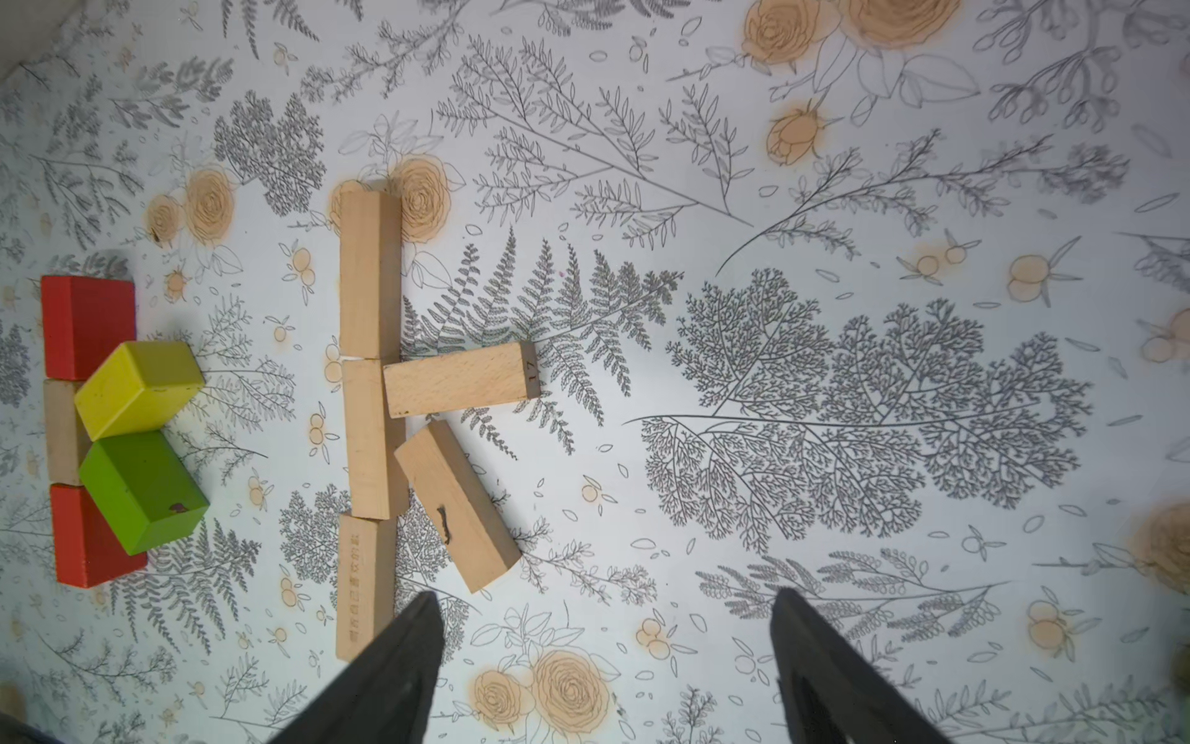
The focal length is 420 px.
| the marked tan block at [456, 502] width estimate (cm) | 3.0 |
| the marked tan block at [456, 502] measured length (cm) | 7.5 |
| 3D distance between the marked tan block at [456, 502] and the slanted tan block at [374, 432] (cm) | 5.5 |
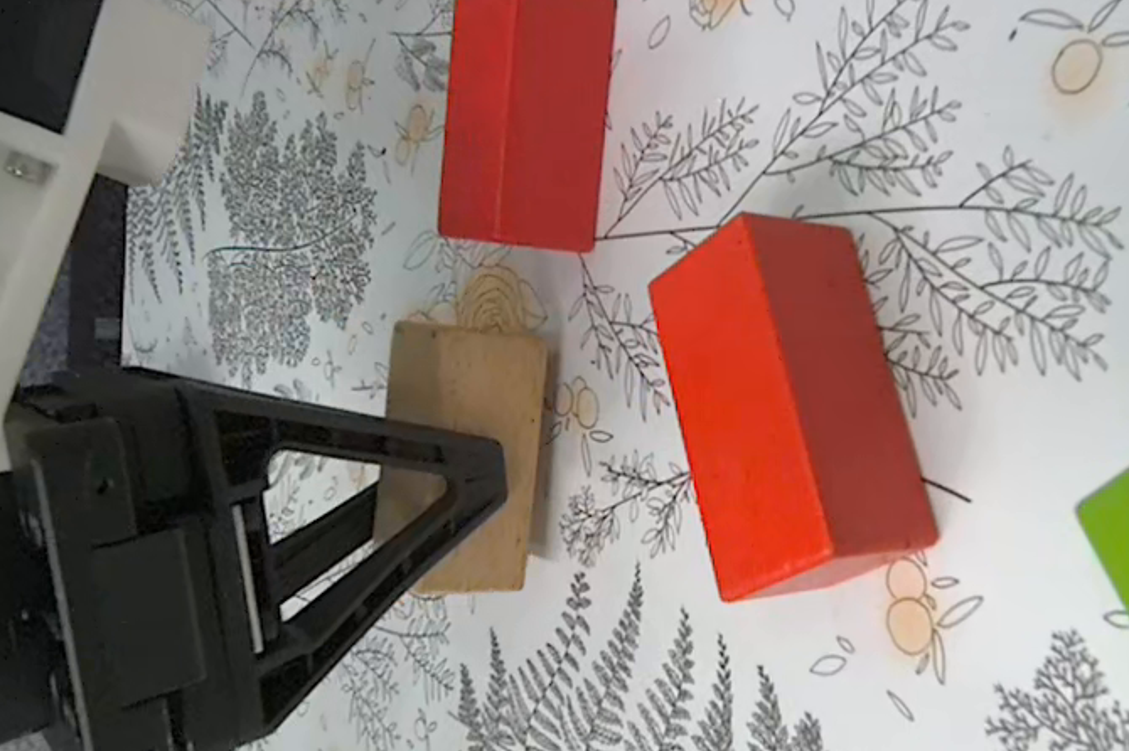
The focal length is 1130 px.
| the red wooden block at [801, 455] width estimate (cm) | 3.9 |
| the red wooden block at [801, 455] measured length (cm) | 6.2 |
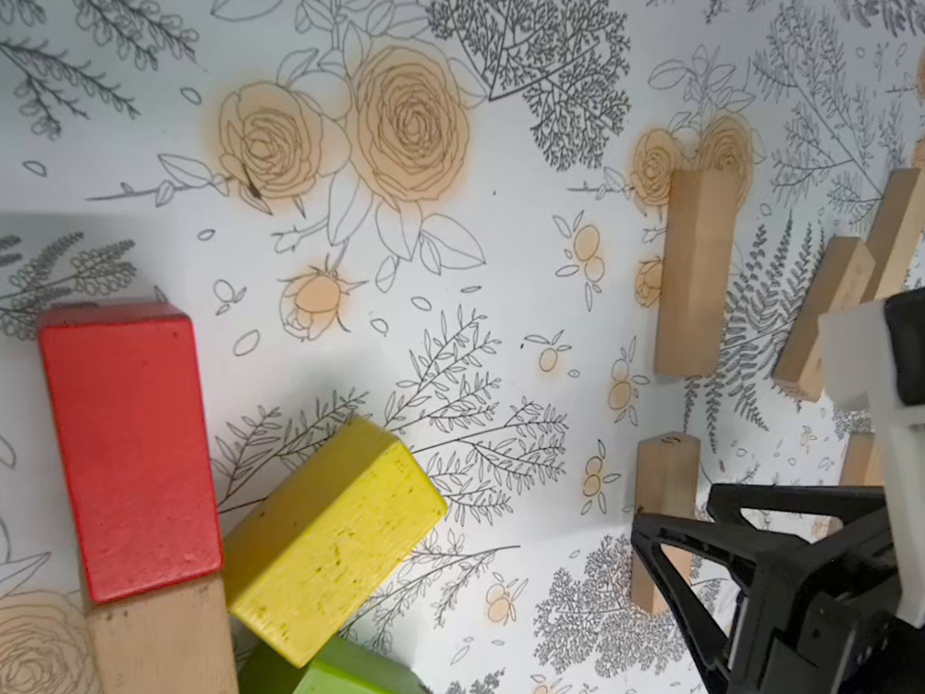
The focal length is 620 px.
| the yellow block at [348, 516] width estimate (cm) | 3.9 |
